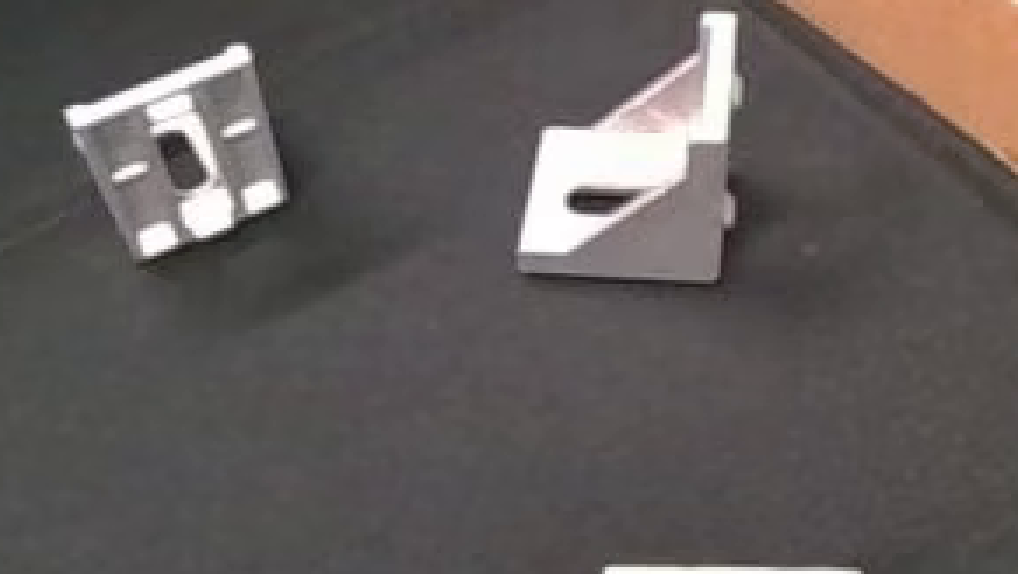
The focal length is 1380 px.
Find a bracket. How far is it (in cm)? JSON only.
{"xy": [180, 148], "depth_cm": 27.3}
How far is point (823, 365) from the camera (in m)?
0.26
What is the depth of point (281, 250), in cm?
28.2
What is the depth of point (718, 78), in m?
0.25
